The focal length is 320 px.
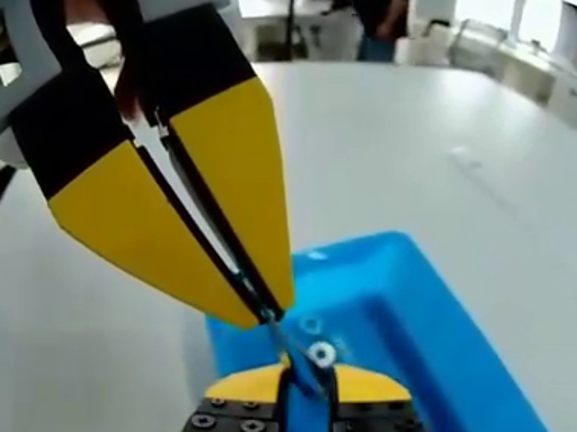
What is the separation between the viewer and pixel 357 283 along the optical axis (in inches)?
8.11

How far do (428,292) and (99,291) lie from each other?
0.229 metres

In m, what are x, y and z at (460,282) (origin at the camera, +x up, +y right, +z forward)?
(-0.054, 0.138, 0.232)

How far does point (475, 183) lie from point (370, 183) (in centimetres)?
13.9

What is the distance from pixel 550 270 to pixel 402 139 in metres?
0.258

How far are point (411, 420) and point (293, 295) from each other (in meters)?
0.048

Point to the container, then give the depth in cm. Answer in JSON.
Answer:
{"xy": [425, 336], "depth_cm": 17.5}

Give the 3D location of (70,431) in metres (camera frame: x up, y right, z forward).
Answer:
(-0.130, -0.134, 0.130)

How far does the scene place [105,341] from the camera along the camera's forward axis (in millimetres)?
183

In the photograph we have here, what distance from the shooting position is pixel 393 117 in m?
0.466

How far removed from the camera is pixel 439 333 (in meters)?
0.163

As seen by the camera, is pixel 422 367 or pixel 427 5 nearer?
pixel 422 367

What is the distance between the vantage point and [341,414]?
2.99 inches

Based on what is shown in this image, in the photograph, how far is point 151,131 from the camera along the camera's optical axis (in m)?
0.407

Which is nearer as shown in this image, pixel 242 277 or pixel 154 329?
pixel 242 277

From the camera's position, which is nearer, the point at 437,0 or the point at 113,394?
the point at 113,394

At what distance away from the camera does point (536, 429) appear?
92 mm

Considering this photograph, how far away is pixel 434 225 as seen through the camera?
28.3cm
